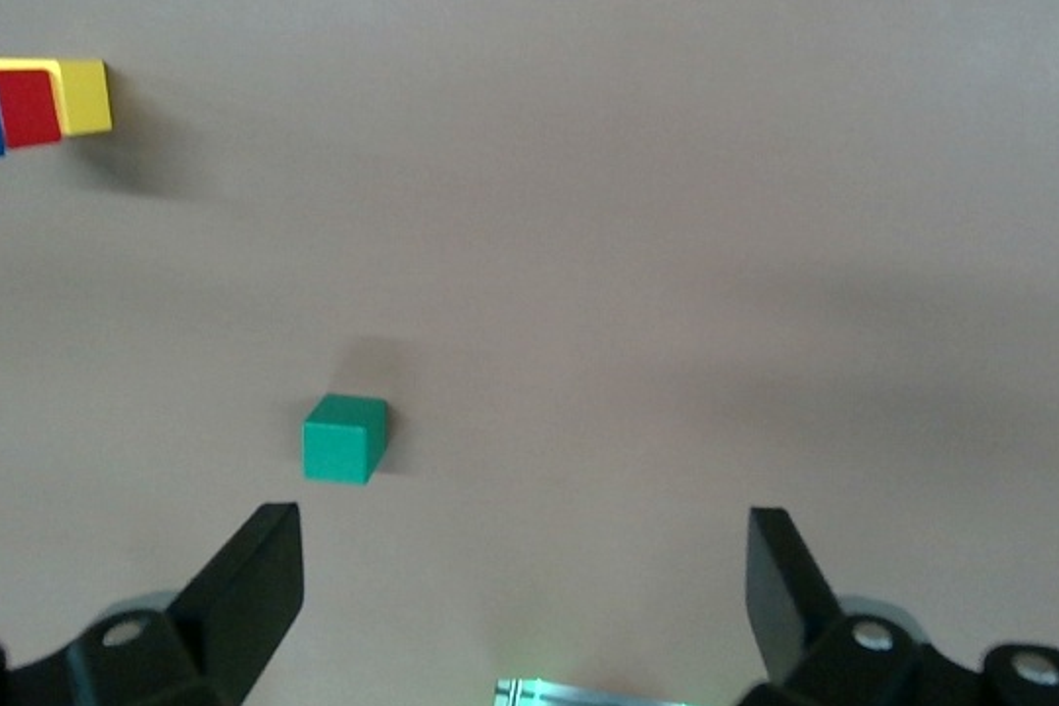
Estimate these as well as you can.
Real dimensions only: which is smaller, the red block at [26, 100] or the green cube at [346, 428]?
red block
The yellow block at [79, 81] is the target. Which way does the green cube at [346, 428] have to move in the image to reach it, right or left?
left
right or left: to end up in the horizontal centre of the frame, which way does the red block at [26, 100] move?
right
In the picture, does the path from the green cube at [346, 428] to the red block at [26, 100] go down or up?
up
